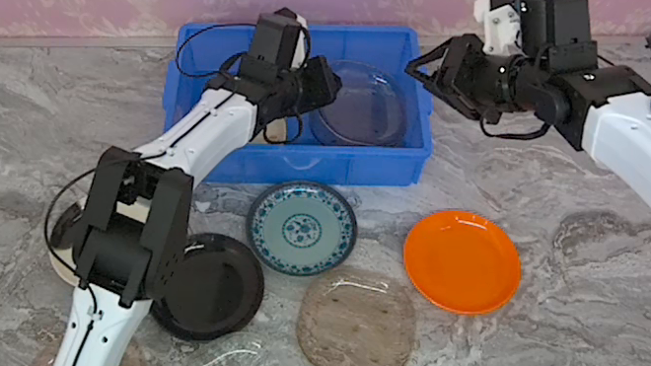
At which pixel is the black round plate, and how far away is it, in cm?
(196, 285), 93.7 cm
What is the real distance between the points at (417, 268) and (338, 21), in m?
0.47
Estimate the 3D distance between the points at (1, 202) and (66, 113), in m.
0.18
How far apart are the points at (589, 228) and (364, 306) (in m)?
0.34
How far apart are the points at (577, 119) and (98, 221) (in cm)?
45.0
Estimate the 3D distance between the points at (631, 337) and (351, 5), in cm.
63.5
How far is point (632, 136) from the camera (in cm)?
60.2
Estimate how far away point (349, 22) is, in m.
1.25
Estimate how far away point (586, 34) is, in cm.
70.6
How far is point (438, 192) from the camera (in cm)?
104.9
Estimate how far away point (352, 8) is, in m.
1.22
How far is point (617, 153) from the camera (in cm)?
61.8
